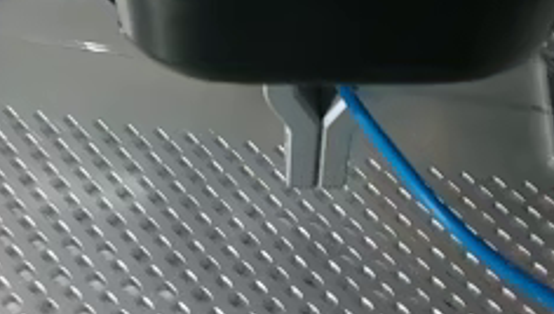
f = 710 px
Hey, which is nearer the camera, the spot at pixel (146,312) or the spot at pixel (517,169)?

The spot at pixel (146,312), it seems.

Check: the spot at pixel (174,132) nearer than 30cm to camera?

no

Let me know the depth of the spot at pixel (367,144).

Its depth is about 47.3cm.

Compute the depth of the spot at pixel (97,139) in camera coordinates.

Looks like 45.7cm.

